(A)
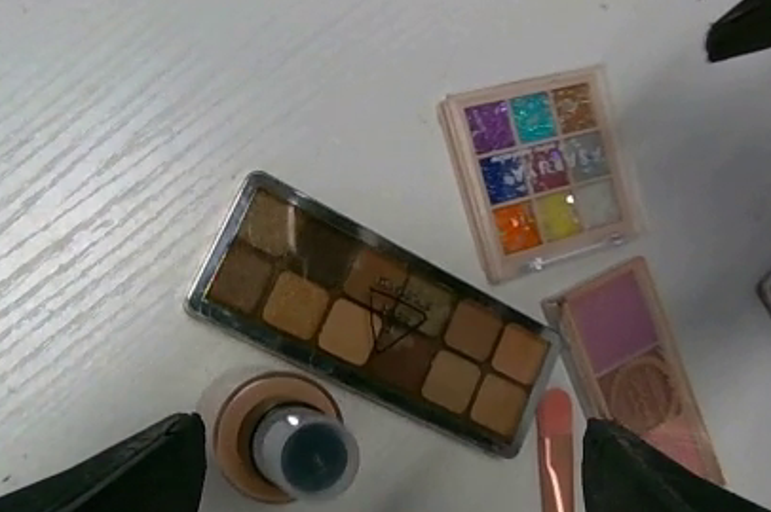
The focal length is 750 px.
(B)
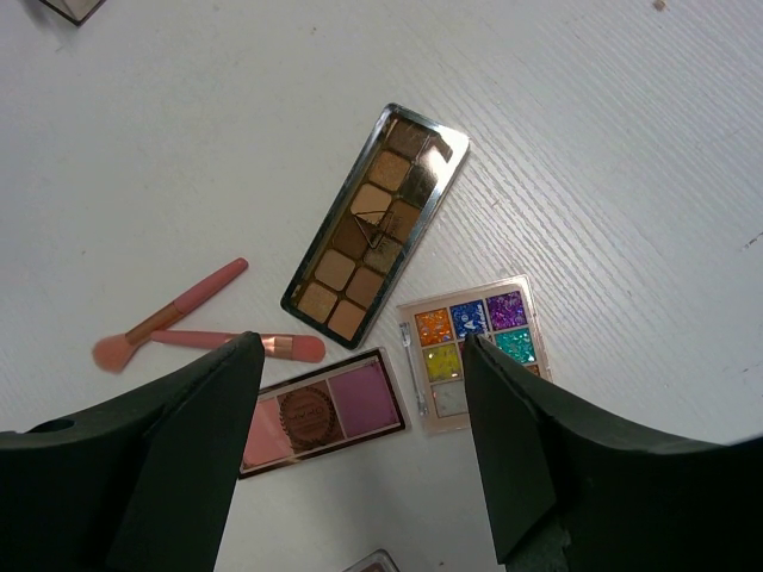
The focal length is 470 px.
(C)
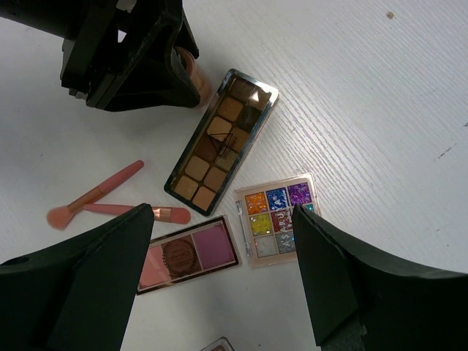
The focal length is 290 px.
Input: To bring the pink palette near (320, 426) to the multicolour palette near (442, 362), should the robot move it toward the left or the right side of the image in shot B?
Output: right
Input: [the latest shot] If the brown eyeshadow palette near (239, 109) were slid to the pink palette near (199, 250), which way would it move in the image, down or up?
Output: down
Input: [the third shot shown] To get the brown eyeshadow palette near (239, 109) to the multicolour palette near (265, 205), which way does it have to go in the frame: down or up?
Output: down
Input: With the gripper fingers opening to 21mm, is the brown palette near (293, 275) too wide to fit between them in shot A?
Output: yes
